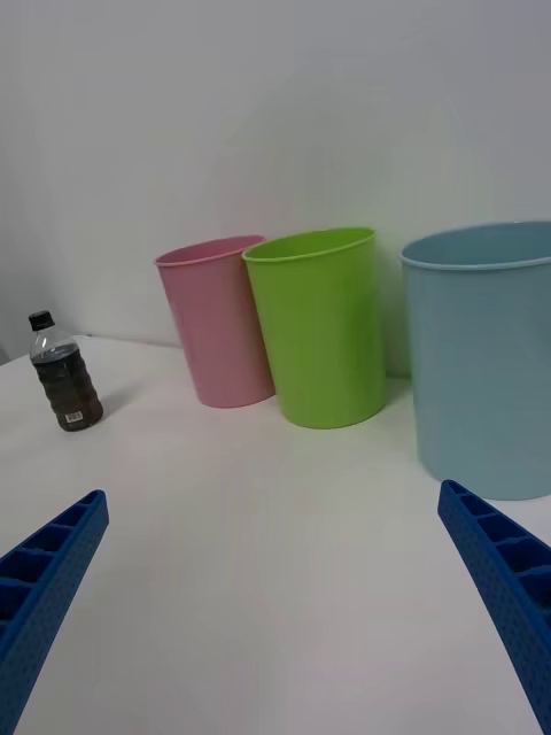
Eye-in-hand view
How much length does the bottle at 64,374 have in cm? It comes to about 18.0 cm.
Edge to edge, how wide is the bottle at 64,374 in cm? 6.5 cm, roughly.
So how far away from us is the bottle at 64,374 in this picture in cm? Estimated at 62.7 cm.
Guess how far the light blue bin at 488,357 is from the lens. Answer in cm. Roughly 33.5 cm from the viewpoint.
